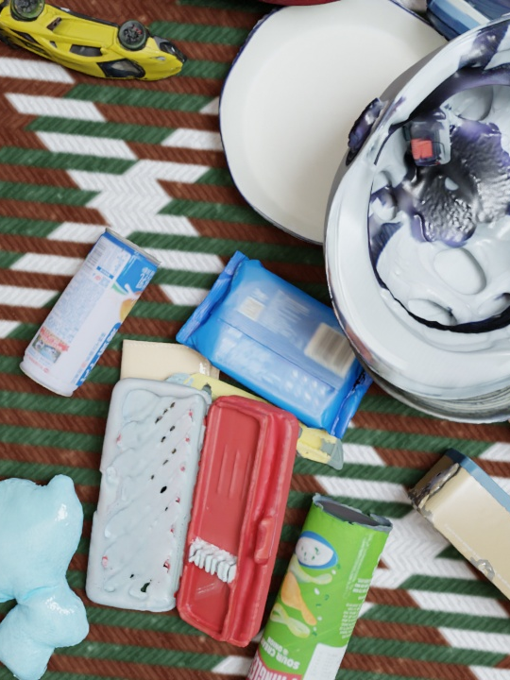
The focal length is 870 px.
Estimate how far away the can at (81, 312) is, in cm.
70.8
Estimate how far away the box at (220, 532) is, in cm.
70.0
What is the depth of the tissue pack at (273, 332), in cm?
70.4
